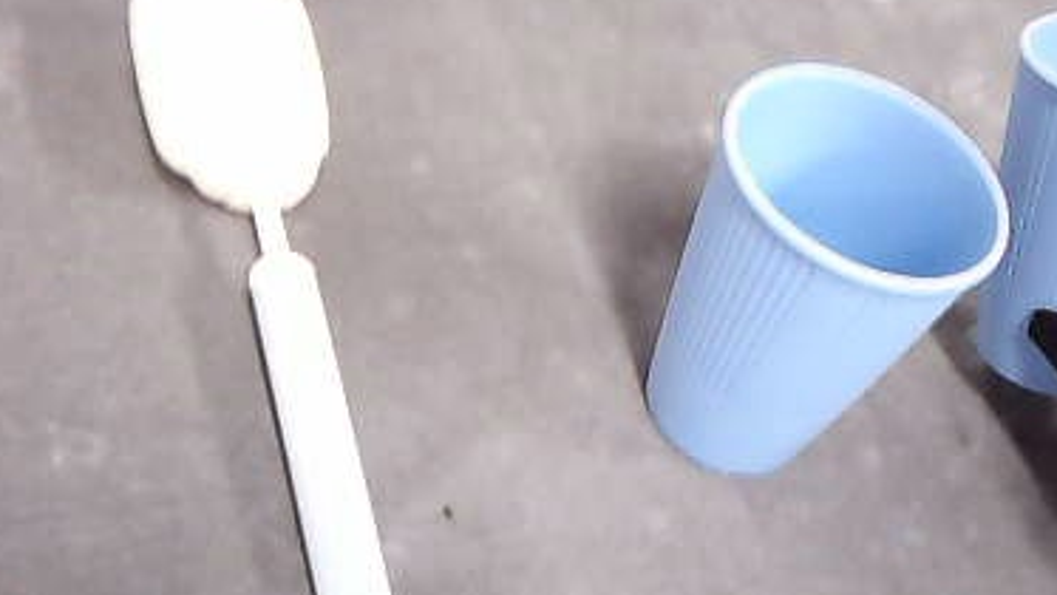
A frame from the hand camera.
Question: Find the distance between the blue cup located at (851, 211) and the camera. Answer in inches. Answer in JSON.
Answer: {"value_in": 15.5}

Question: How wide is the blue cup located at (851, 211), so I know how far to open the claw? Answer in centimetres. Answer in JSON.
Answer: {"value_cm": 7.3}

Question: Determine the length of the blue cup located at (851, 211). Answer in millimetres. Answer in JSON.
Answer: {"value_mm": 119}

